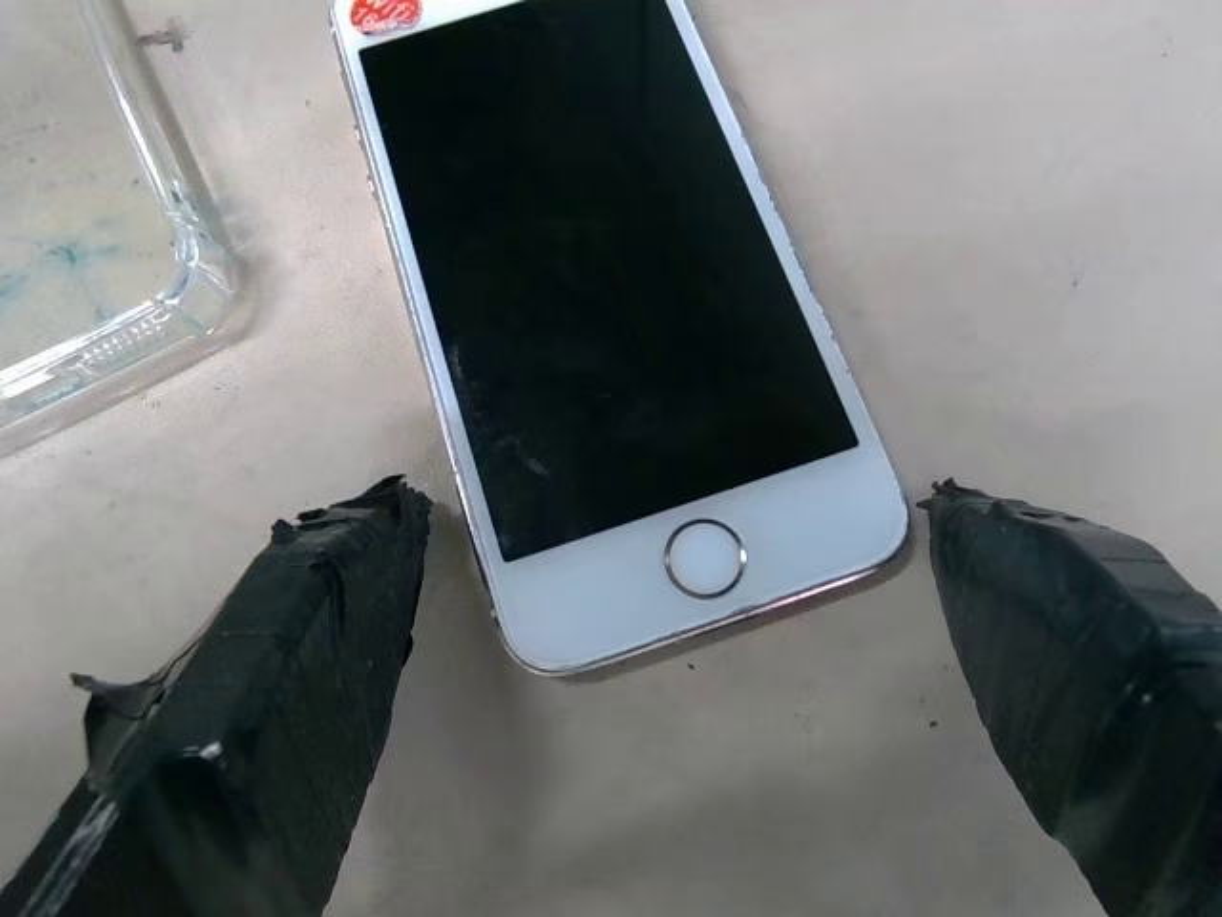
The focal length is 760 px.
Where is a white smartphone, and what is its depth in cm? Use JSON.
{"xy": [673, 469], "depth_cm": 9.9}
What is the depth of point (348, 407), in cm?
11.4
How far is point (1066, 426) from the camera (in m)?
0.107
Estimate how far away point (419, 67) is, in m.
0.121
